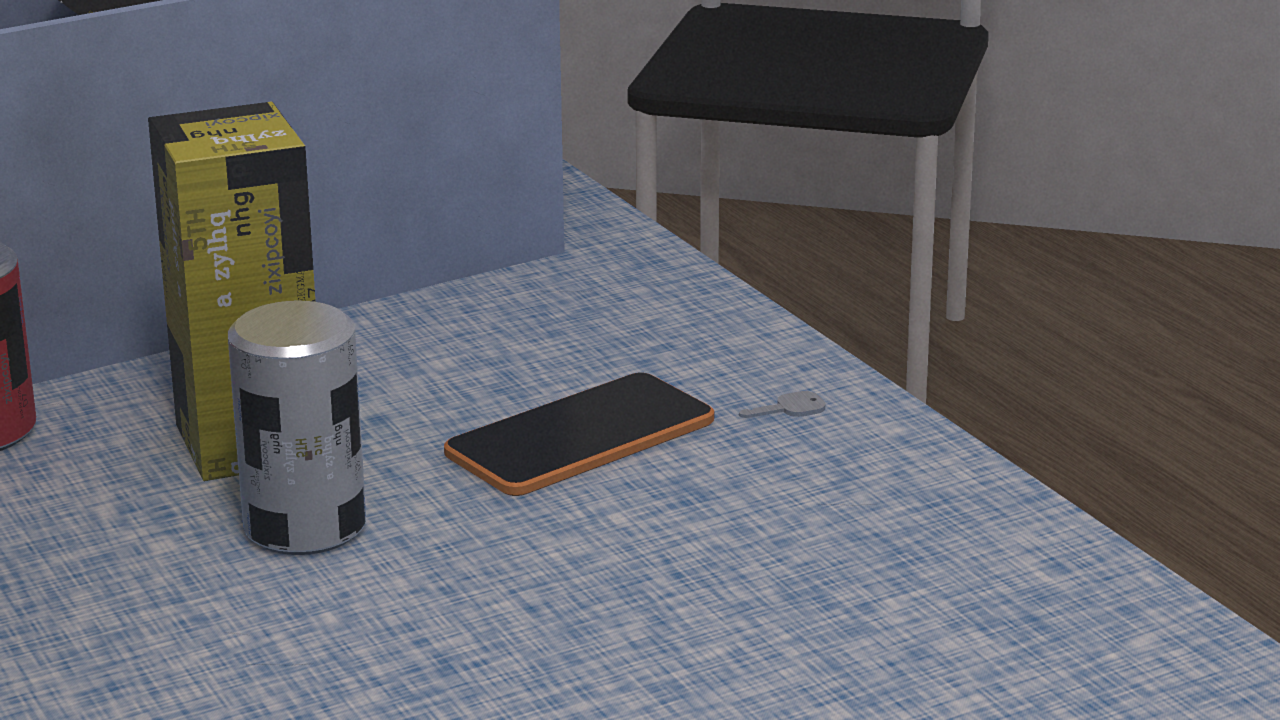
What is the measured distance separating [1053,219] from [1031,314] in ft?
1.14

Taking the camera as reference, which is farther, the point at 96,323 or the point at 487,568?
the point at 96,323

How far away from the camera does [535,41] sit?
168.3 centimetres

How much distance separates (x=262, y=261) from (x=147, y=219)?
185mm

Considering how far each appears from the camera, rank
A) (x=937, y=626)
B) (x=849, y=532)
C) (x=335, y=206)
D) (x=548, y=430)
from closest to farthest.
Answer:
1. (x=937, y=626)
2. (x=849, y=532)
3. (x=548, y=430)
4. (x=335, y=206)

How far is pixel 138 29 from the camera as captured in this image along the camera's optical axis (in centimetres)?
153.1

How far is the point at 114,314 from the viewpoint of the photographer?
5.220ft

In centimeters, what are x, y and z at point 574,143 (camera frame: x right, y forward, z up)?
(-11.0, 439.9, 36.4)

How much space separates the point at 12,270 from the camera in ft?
4.82

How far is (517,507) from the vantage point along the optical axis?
56.48 inches

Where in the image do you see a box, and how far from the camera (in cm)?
(225, 252), 141.2 cm

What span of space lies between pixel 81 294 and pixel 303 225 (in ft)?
0.72

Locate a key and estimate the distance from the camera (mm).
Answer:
(790, 405), 1539 mm

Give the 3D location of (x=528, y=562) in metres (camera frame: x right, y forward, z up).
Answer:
(-0.059, 1.380, -0.107)

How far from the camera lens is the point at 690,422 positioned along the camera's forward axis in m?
1.51

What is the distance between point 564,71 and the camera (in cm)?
434.8

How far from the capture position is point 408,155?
166.2 cm

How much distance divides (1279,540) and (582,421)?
1997 mm

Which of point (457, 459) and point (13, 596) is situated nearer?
point (13, 596)
